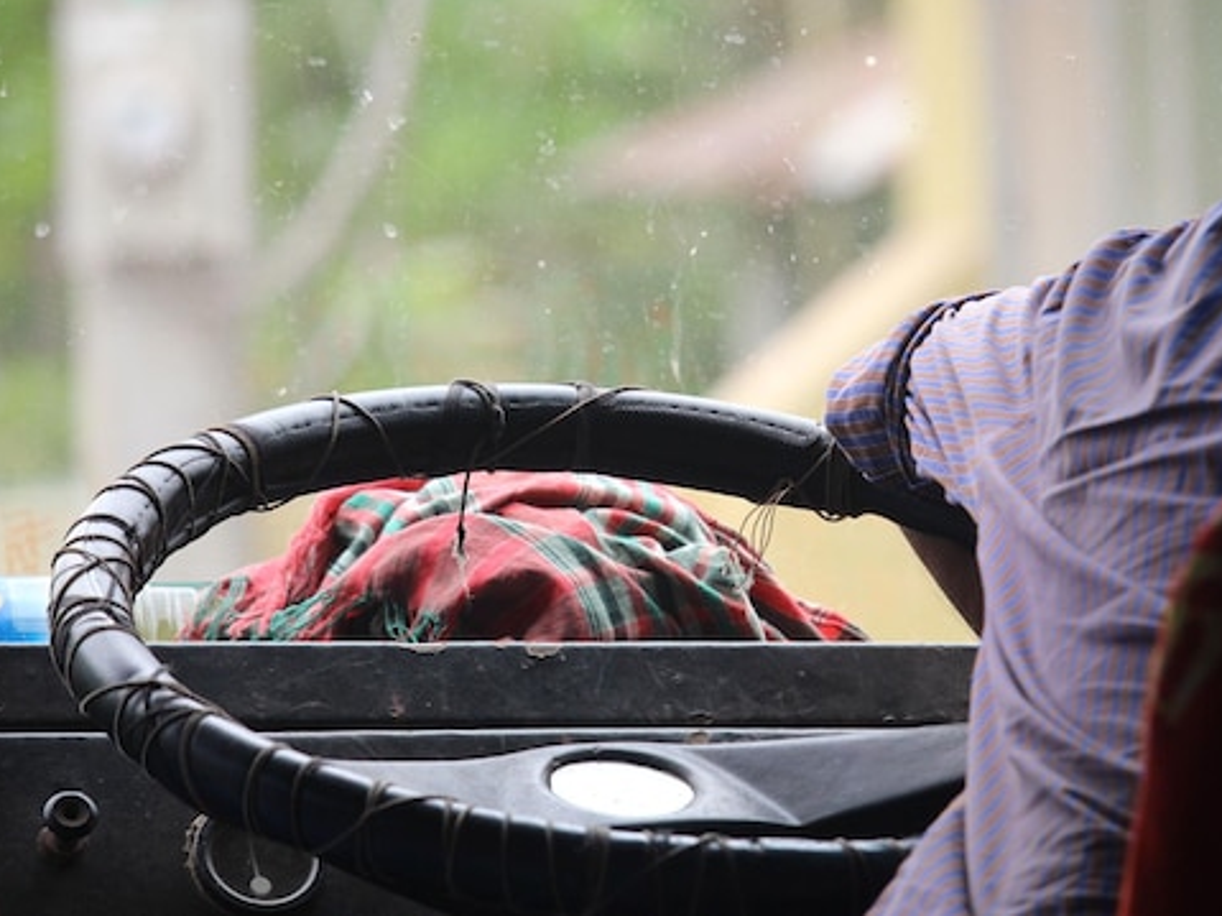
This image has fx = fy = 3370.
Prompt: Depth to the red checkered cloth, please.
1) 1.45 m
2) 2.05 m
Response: 2

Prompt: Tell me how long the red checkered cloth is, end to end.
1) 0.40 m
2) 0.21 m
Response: 1

